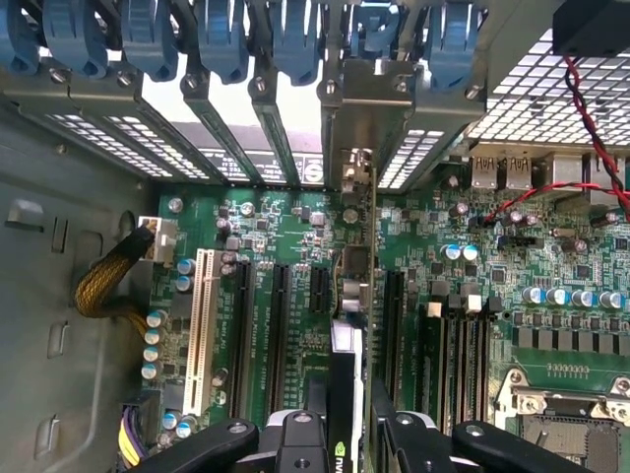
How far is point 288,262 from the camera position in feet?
0.717

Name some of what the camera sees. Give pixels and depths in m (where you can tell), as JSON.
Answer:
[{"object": "motherboard", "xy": [552, 324], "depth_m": 0.209}, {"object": "gpu", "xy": [348, 364]}]

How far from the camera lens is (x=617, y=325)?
20.7 centimetres

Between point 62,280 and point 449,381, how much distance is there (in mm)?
192

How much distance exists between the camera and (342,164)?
0.169 meters

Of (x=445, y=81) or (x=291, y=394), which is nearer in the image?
(x=445, y=81)

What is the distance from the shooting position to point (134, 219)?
212 millimetres

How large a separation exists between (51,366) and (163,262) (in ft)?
0.236

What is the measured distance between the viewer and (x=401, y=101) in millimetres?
110

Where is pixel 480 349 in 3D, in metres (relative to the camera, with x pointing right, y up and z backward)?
(0.090, -0.058, -0.207)

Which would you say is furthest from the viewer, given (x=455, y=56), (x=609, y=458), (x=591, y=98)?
(x=609, y=458)

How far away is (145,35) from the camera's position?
0.101 metres

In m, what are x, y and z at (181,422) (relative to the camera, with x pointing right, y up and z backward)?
(-0.071, -0.097, -0.205)

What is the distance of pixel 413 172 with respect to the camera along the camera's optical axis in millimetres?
177

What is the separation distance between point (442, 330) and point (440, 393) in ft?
0.116

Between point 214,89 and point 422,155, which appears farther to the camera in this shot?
point 422,155

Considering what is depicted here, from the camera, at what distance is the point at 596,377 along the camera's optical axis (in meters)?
0.205

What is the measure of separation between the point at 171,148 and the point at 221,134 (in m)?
0.033
